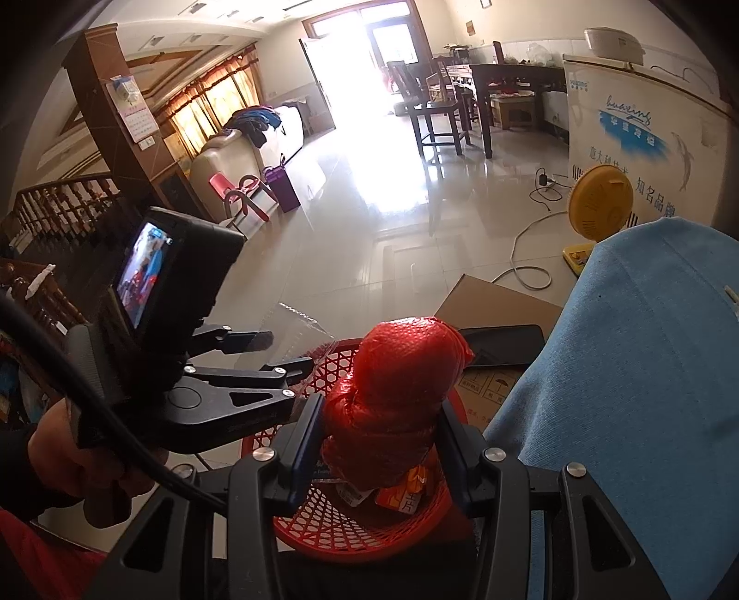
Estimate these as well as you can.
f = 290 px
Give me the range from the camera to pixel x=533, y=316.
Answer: I'd say 420 millimeters.
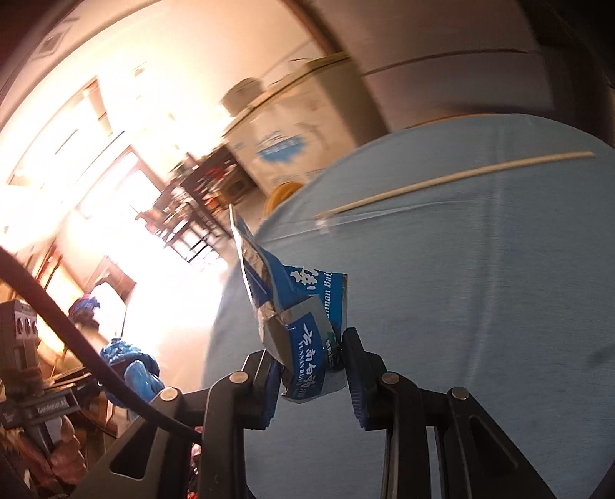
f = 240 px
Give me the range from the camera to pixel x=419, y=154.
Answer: I'd say 386 millimeters.
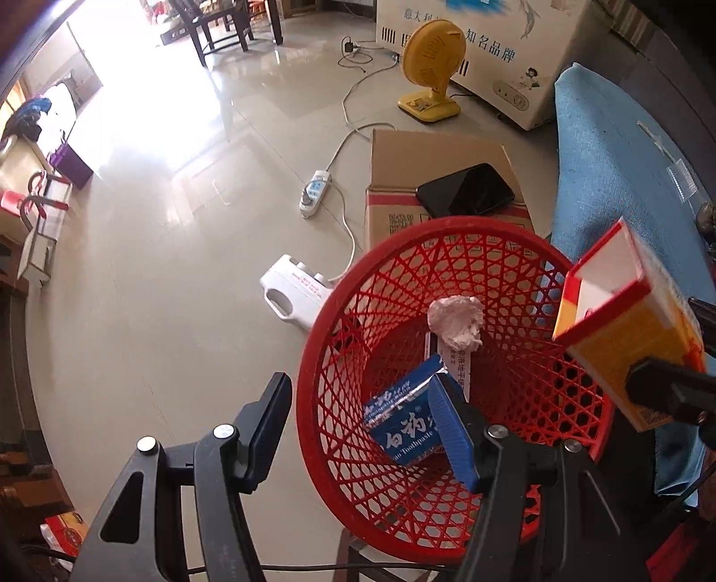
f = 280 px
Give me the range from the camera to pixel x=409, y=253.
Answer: I'd say 186 millimeters.
